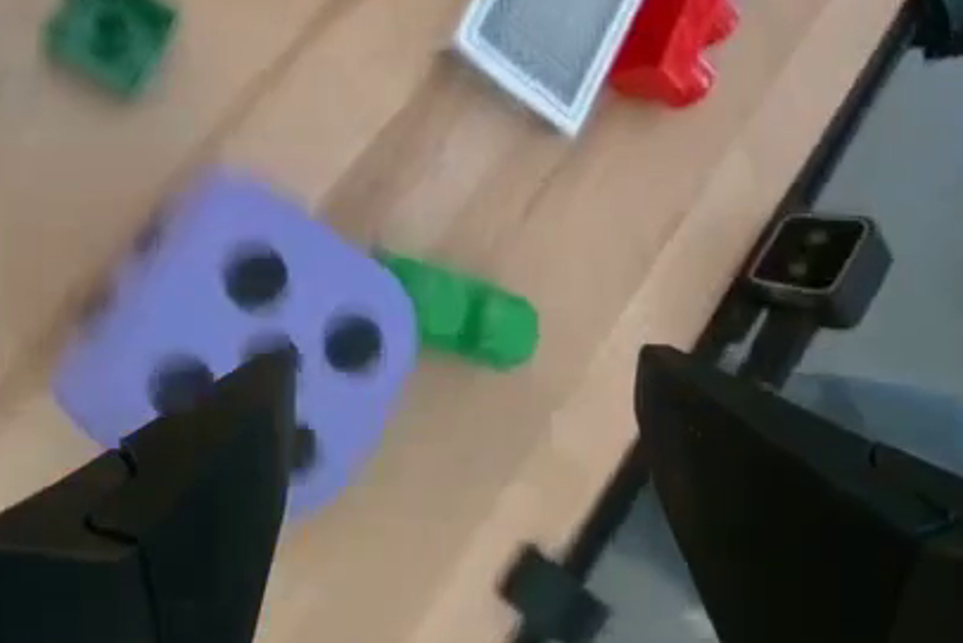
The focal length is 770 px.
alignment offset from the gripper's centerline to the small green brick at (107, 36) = Left: 9.7 centimetres, up: 3.3 centimetres.
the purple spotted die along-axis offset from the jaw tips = 8.0 centimetres.
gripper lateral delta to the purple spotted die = Left: 4.6 centimetres.
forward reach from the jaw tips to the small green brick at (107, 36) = 14.4 centimetres.
